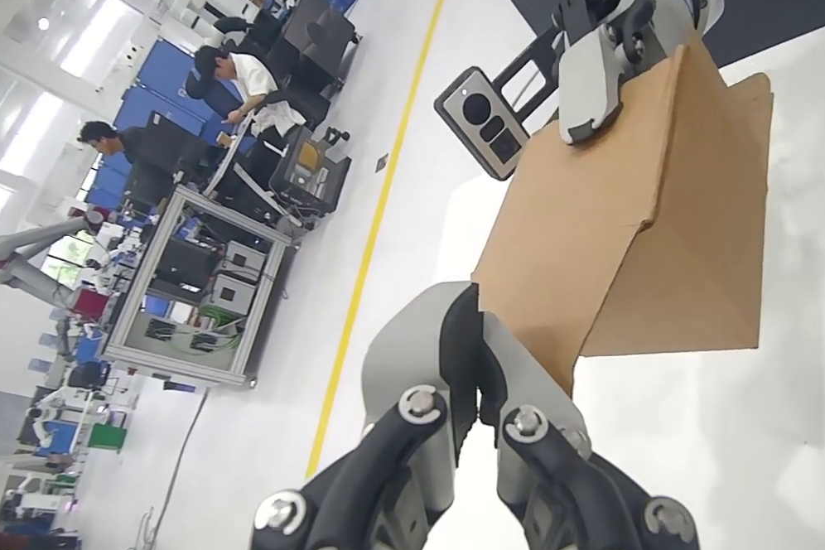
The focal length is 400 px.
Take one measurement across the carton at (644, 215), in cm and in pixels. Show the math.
Real size ≈ 10.5 cm
Endpoints: (500, 207), (763, 223)
Size in pixels = √((763 − 500)² + (223 − 207)²) = 263 px
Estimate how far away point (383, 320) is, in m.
1.963
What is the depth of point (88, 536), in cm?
486.7
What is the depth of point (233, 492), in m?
2.543
